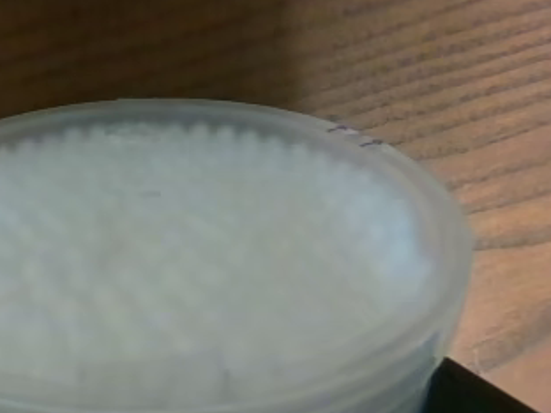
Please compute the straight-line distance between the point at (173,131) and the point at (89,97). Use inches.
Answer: 0.7
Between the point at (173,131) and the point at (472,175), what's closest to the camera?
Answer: point at (173,131)
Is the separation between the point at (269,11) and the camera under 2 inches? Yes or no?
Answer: No.
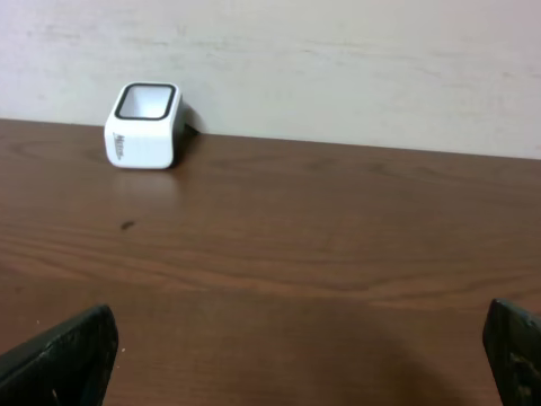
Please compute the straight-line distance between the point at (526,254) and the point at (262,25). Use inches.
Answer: 17.7
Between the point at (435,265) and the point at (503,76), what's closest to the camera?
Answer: point at (435,265)
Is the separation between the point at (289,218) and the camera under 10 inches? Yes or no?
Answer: No.
